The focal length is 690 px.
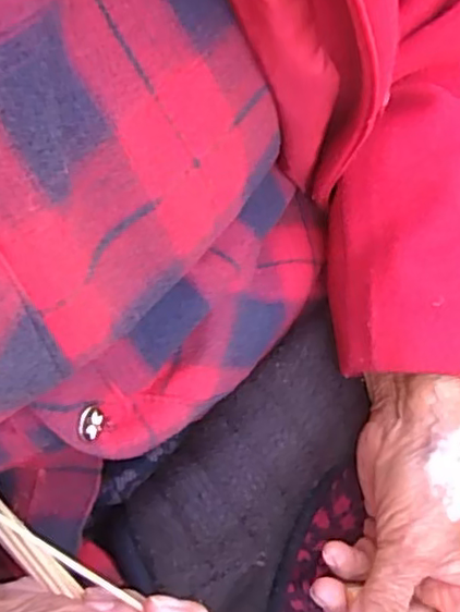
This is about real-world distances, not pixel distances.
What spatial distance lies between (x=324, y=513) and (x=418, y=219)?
17.0 cm

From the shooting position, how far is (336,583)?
30.0 centimetres

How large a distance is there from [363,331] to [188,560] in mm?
138

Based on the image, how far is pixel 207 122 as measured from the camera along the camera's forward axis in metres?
0.224

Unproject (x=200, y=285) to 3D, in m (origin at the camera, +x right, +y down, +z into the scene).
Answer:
(-0.011, -0.007, 0.275)

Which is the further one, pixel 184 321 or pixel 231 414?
pixel 231 414

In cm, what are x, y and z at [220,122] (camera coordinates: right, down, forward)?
(-0.2, -6.0, 22.8)

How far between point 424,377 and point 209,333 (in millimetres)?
98

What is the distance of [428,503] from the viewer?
279 millimetres

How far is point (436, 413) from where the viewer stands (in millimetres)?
294

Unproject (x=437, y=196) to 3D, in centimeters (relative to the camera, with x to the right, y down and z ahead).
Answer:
(9.5, -4.9, 30.6)

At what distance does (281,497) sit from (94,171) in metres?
0.199

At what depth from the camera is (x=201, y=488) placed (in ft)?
1.086

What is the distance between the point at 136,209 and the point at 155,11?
0.059m

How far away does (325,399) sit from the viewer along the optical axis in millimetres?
339

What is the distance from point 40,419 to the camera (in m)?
0.254

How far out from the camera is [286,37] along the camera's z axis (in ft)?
0.733

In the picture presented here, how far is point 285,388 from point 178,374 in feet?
0.233

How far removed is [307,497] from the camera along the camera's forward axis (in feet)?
1.209
